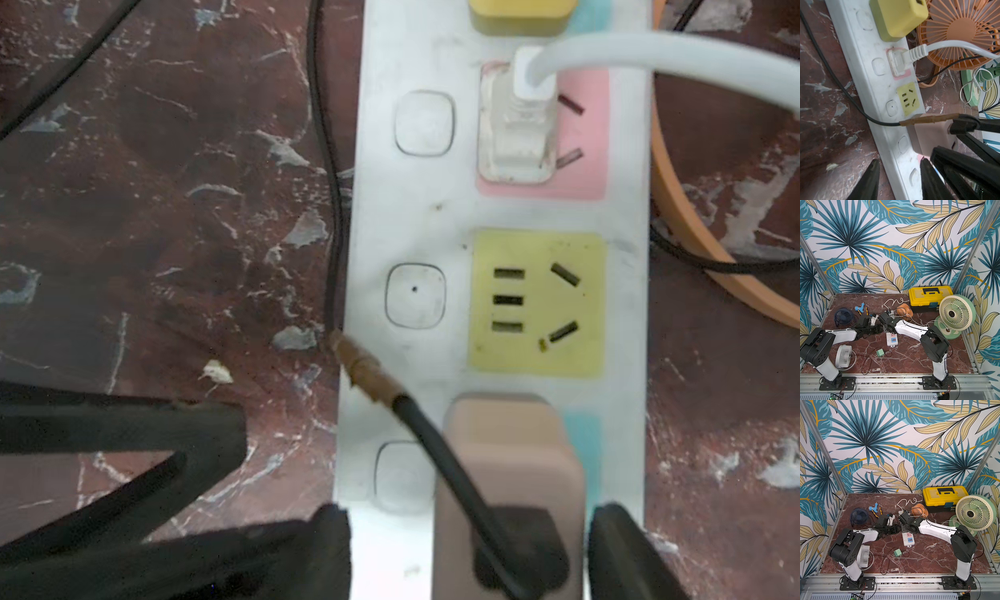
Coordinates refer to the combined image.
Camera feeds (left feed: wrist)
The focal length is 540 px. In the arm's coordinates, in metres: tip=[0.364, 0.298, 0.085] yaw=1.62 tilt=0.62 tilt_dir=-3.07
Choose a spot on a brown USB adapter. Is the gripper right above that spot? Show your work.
Brown USB adapter: pixel (506, 475)
Spot straight below the gripper: (471, 534)
Gap right in the image ≈ 0.007 m
Gap up in the image ≈ 0.011 m
Image right, in the arm's axes = (cos(yaw), sin(yaw)) = (cos(1.62), sin(1.62)) = (-0.049, 0.999)
Image up, in the arm's axes = (-sin(yaw), cos(yaw)) = (-0.999, -0.049)
Move = gap right × image right + gap up × image up = 0.007 × (-0.049, 0.999) + 0.011 × (-0.999, -0.049) = (-0.011, 0.006) m
Goal = tip + move = (0.364, 0.298) + (-0.011, 0.006) = (0.353, 0.304) m
Length of the move = √((-0.011)² + 0.006²) = 0.013 m
Lined up (within 0.02 m)? 0.013 < 0.02, so yes
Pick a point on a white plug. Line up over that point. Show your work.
White plug: pixel (521, 124)
Spot straight below the gripper: (471, 534)
Gap right in the image ≈ 0.011 m
Gap up in the image ≈ 0.075 m
Image right, in the arm's axes = (cos(yaw), sin(yaw)) = (cos(1.62), sin(1.62)) = (-0.049, 0.999)
Image up, in the arm's axes = (-sin(yaw), cos(yaw)) = (-0.999, -0.049)
Move = gap right × image right + gap up × image up = 0.011 × (-0.049, 0.999) + 0.075 × (-0.999, -0.049) = (-0.075, 0.007) m
Goal = tip + move = (0.364, 0.298) + (-0.075, 0.007) = (0.289, 0.305) m
Length of the move = √((-0.075)² + 0.007²) = 0.075 m
Already lined up (within 0.02 m)? 0.075 ≥ 0.02, so no
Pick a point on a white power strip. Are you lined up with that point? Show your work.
White power strip: pixel (374, 216)
Spot straight below the gripper: (471, 534)
Gap right in the image ≈ -0.026 m
Gap up in the image ≈ 0.059 m
Image right, in the arm's axes = (cos(yaw), sin(yaw)) = (cos(1.62), sin(1.62)) = (-0.049, 0.999)
Image up, in the arm's axes = (-sin(yaw), cos(yaw)) = (-0.999, -0.049)
Move = gap right × image right + gap up × image up = -0.026 × (-0.049, 0.999) + 0.059 × (-0.999, -0.049) = (-0.058, -0.029) m
Goal = tip + move = (0.364, 0.298) + (-0.058, -0.029) = (0.306, 0.269) m
Length of the move = √((-0.058)² + (-0.029)²) = 0.065 m
Lined up (within 0.02 m)? 0.065 ≥ 0.02, so no
